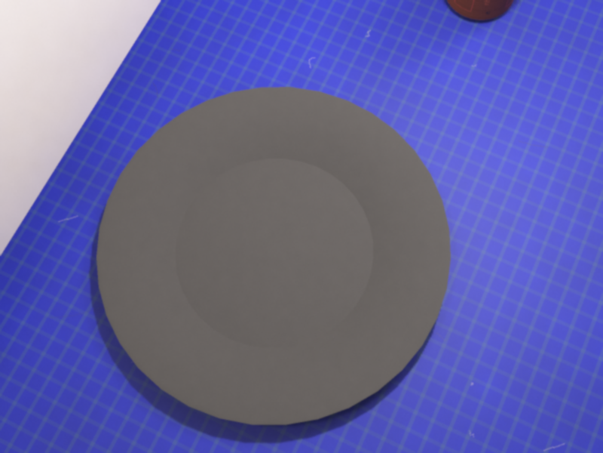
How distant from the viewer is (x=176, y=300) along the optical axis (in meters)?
0.515

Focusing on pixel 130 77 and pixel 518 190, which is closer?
pixel 518 190

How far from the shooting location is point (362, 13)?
591 millimetres

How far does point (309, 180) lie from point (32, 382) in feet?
0.741

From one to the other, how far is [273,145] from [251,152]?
0.016 meters

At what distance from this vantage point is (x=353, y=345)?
1.632ft

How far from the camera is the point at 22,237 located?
53.9cm

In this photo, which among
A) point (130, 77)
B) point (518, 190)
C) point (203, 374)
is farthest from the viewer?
point (130, 77)

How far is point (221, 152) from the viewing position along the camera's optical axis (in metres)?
0.547

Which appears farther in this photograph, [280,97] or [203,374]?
[280,97]

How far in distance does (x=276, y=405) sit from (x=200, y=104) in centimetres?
21.5

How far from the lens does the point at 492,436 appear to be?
486mm

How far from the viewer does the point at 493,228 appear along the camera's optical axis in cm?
53.2

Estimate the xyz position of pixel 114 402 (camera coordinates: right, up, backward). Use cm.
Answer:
(-11.9, -11.3, -50.0)

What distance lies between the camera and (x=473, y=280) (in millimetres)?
520

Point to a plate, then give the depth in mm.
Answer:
(273,255), 525 mm

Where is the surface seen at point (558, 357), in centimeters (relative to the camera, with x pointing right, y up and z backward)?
(16.5, -8.4, -50.1)

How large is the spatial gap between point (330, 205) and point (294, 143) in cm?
5.2
